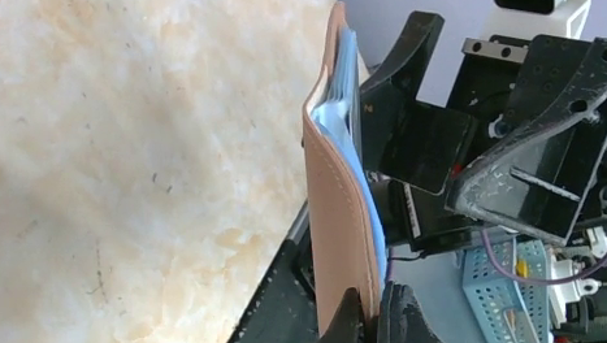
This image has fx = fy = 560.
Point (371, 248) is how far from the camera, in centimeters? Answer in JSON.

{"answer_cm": 14.5}

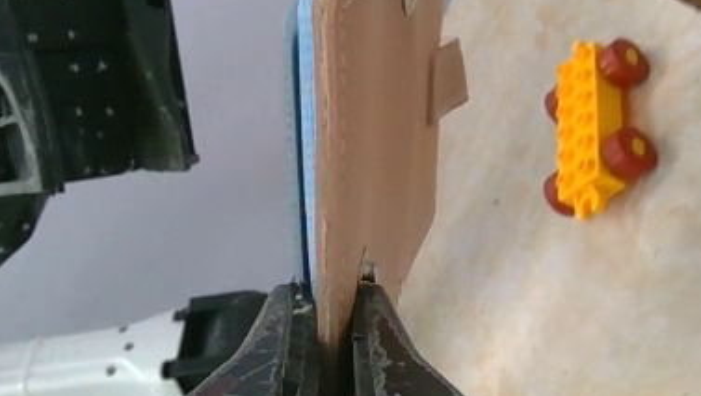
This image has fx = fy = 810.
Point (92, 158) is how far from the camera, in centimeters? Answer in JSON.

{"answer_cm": 27.6}

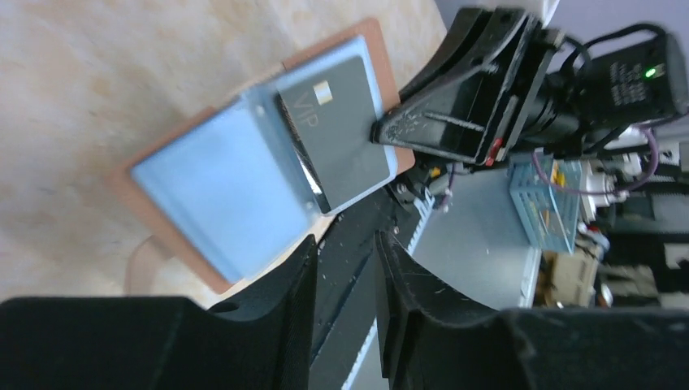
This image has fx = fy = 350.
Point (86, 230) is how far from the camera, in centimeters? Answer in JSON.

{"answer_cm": 21.1}

